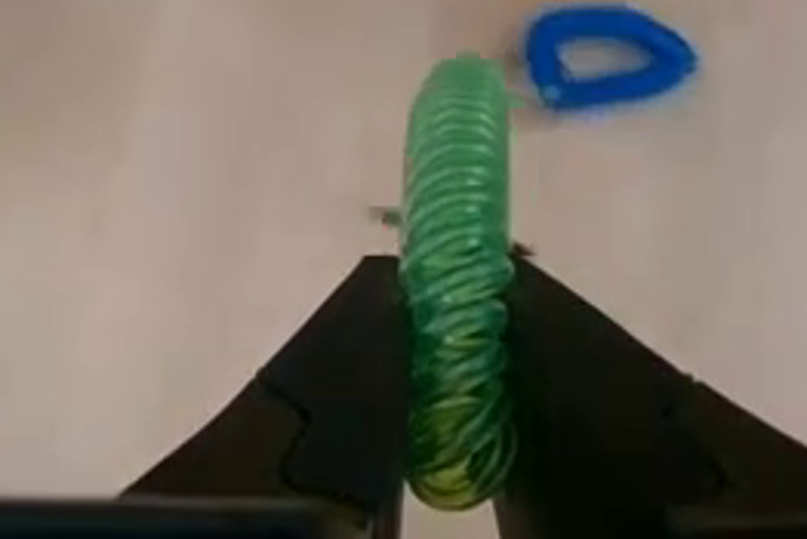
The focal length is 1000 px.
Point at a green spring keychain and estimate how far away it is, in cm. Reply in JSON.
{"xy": [460, 281], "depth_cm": 9.1}
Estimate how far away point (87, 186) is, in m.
0.323
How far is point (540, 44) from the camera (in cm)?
33.4
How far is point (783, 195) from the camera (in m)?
0.328
